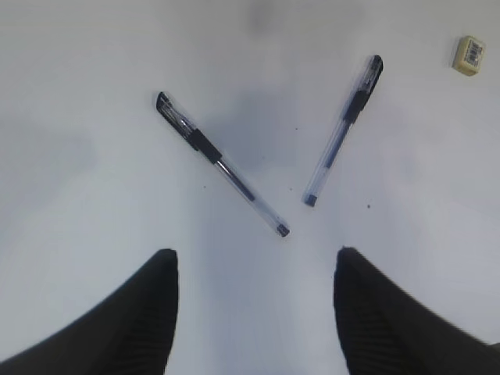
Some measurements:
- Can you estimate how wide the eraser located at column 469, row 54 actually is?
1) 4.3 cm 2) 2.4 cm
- 2
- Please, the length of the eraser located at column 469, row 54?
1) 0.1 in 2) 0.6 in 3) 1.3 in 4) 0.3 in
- 3
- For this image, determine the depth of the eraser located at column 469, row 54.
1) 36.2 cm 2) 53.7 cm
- 1
